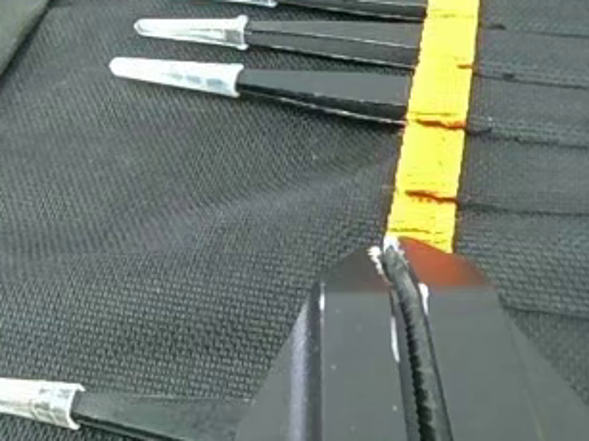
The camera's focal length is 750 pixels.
Measured from the camera, the tweezer at (421,394) is 68 millimeters away.
In this image, the depth of the spot at (553,121) is roughly 123 millimeters.
The spot at (47,112) and the spot at (511,401) differ in depth, and the closer of them is the spot at (511,401).
Depth comparison of the spot at (457,319) and the spot at (141,374): the farther is the spot at (141,374).
